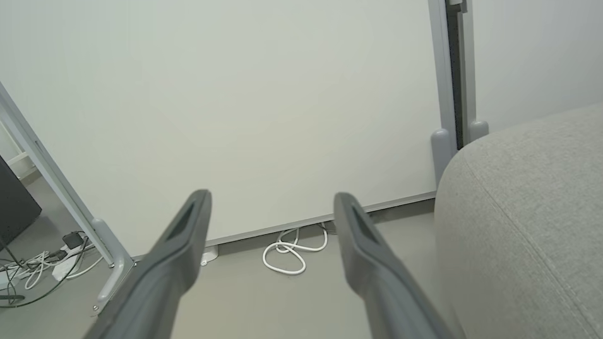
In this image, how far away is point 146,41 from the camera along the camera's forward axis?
25.29 inches

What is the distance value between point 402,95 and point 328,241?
430 millimetres

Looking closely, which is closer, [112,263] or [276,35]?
[276,35]

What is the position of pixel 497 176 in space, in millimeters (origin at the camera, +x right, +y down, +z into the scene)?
(224, 8, 370)

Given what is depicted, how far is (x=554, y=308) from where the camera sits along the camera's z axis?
0.781 ft

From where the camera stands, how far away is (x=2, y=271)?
4.074ft

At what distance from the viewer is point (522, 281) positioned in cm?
27.4

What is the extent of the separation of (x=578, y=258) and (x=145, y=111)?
780mm

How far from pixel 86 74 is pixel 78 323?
73.4 centimetres

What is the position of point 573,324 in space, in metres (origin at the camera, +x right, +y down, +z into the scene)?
(0.194, 0.111, 0.221)

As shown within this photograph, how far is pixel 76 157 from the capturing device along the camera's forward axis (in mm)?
774

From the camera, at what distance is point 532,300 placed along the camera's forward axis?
0.258 meters

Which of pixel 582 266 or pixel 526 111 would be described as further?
pixel 526 111

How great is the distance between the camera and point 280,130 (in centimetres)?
73.5

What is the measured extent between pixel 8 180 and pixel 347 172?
7.009 feet

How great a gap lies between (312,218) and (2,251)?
5.998 feet

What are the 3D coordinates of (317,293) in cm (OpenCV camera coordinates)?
(3.8, 29.4, 72.5)

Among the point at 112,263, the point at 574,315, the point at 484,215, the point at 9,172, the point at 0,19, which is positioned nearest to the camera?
the point at 574,315

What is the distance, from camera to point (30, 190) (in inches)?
94.40

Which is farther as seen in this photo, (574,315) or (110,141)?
(110,141)

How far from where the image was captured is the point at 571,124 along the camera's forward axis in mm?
391

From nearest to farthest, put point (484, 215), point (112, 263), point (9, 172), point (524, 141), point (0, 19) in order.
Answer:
1. point (484, 215)
2. point (524, 141)
3. point (0, 19)
4. point (112, 263)
5. point (9, 172)

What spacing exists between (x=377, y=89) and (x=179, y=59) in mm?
432
